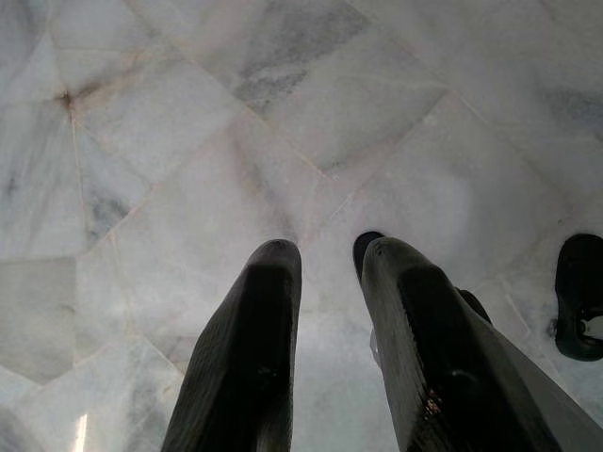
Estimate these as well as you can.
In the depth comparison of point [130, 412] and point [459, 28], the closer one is point [459, 28].
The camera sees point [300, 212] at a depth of 68 centimeters.
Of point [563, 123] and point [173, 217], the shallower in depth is point [563, 123].
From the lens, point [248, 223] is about 70 centimeters away.
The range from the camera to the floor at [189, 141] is 72 centimeters.
